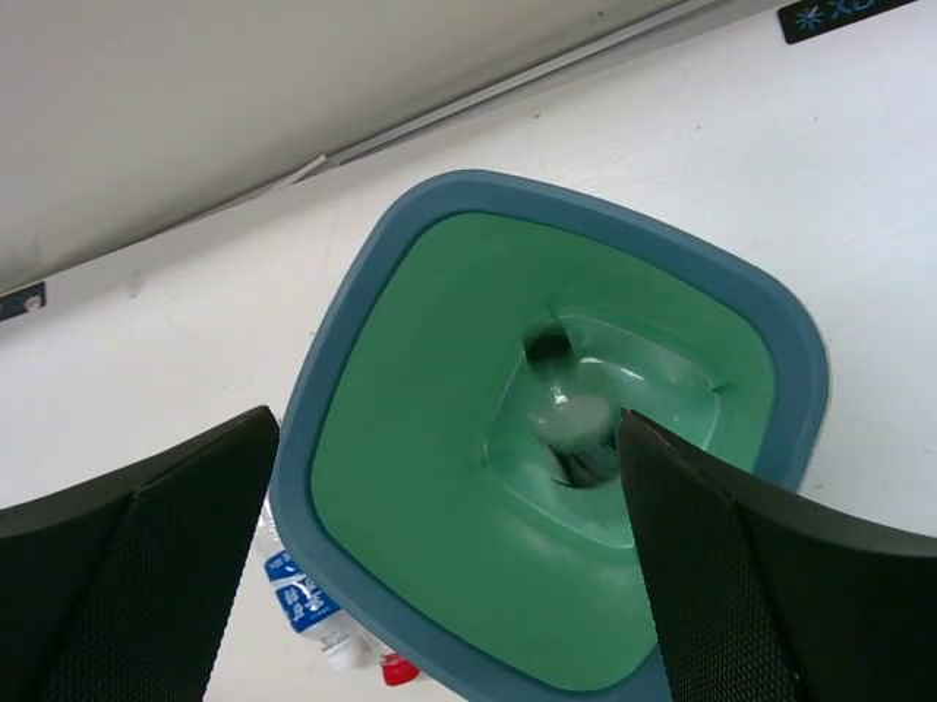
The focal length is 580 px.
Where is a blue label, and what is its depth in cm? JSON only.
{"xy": [308, 606], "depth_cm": 49.2}
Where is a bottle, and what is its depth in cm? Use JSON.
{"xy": [574, 420], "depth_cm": 47.5}
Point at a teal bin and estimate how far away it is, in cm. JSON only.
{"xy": [420, 505], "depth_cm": 35.5}
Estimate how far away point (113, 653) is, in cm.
8.4
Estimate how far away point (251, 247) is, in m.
0.63
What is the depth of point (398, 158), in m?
0.57
